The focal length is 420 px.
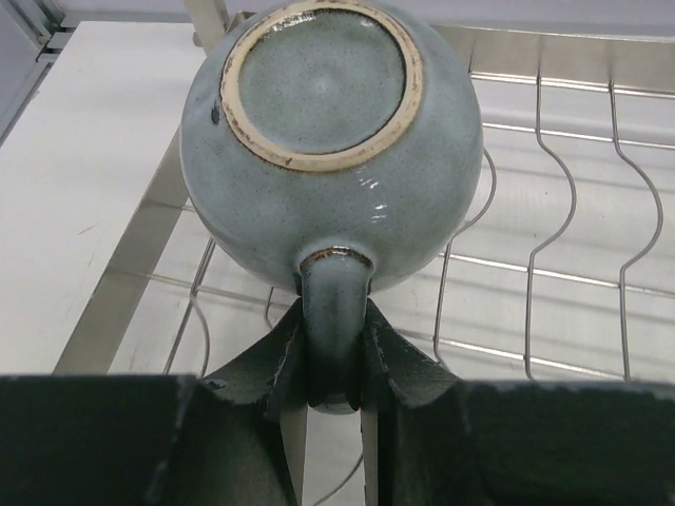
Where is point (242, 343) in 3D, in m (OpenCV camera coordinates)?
(-0.054, 0.048, 0.231)

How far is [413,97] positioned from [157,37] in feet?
1.14

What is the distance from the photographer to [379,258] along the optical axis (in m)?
0.12

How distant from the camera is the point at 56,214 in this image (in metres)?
0.28

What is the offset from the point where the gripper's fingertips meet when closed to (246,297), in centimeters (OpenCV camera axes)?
(-5.3, 0.6, 9.1)

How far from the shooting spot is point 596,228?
24.3 centimetres

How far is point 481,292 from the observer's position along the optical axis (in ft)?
0.76

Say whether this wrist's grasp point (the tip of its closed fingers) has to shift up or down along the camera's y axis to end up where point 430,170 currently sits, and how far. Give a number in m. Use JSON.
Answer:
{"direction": "up", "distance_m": 0.041}

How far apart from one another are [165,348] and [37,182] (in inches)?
6.86

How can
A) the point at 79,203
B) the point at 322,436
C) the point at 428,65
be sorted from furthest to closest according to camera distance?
1. the point at 79,203
2. the point at 322,436
3. the point at 428,65

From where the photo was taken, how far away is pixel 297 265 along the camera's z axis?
0.12m

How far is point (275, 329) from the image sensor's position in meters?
0.11

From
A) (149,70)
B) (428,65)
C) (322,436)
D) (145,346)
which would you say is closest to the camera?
(428,65)

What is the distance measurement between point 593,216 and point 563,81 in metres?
0.08

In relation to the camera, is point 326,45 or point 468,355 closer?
point 326,45

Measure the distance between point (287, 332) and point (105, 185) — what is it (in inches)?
9.79

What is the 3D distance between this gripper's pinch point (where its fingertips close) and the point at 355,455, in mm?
95

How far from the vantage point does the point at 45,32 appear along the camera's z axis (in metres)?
0.40

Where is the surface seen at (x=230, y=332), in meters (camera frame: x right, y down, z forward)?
(-0.061, 0.043, 0.234)

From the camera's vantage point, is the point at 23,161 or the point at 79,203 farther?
the point at 23,161

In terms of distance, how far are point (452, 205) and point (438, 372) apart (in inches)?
2.04

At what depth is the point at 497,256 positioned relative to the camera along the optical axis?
0.790 ft

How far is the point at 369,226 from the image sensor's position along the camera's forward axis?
11.0 centimetres

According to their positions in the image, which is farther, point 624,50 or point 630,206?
point 630,206

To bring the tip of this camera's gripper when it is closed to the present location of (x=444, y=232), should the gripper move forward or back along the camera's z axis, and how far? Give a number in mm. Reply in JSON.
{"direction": "back", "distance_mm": 29}

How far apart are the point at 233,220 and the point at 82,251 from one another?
20.8 centimetres

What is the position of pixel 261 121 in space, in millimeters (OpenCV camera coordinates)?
(-20, -35, 108)
